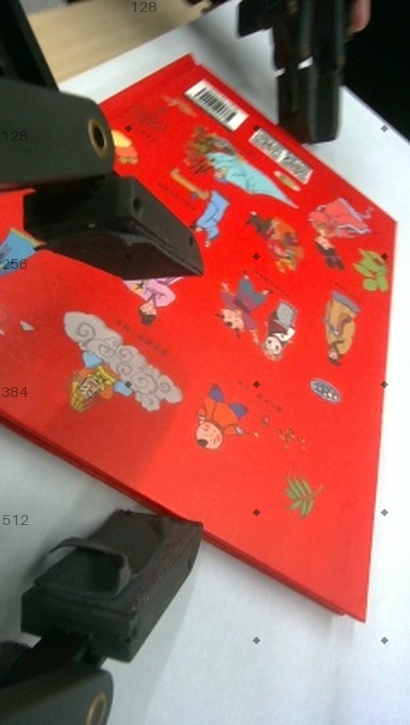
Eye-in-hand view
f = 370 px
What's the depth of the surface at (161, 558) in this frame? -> 7.4 cm.
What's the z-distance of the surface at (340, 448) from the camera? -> 13.8 cm.
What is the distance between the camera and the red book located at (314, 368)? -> 15.1 cm.
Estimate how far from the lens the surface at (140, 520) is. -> 9.4 cm.
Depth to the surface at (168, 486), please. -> 10.5 cm.
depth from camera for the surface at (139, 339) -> 12.2 cm.
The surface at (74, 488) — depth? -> 10.3 cm.
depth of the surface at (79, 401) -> 10.5 cm.
